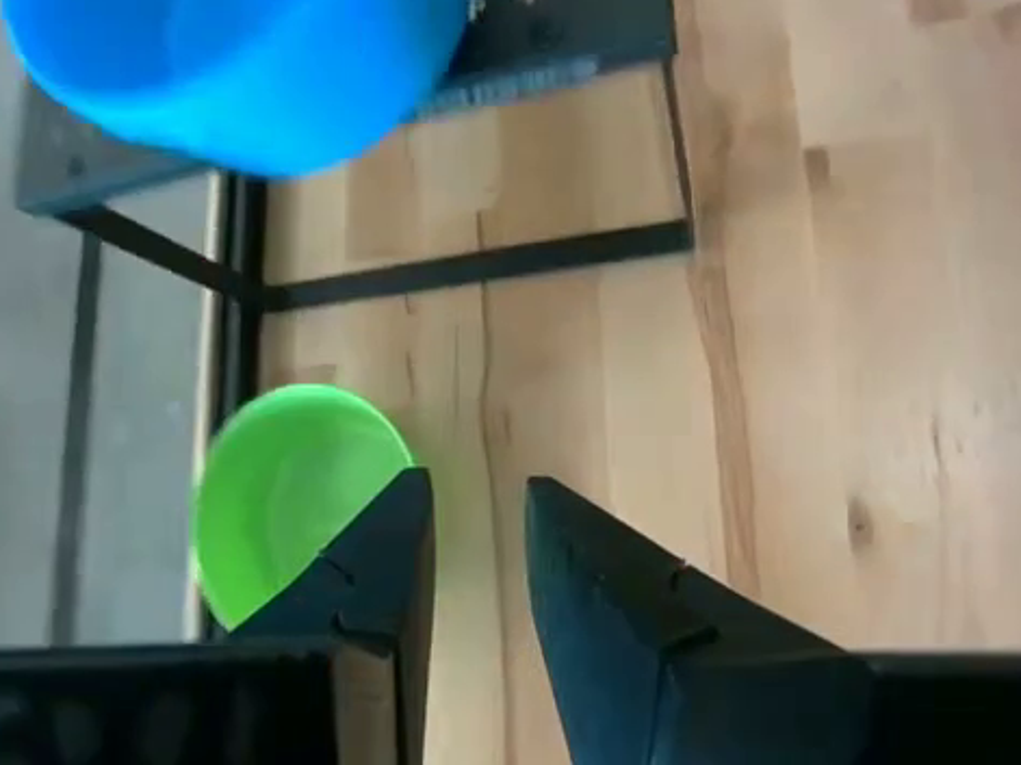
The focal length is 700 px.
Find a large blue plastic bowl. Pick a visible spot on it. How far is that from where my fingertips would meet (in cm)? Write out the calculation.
Where the fingertips would meet: pixel (485, 503), depth ≈ 11.0 cm
Large blue plastic bowl: pixel (263, 79), depth ≈ 14.3 cm
Ahead = object depth − fingertip depth = 14.3 − 11.0 = 3.3 cm
Right of the fingertips ≈ -4.2 cm
Down from the fingertips ≈ -8.1 cm
Straight-line distance = √(ahead² + right² + down²) = √(3.3² + (-4.2)² + (-8.1)²) = 9.7 cm
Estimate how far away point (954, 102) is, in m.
0.271
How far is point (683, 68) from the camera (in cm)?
31.8
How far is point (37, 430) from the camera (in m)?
1.667
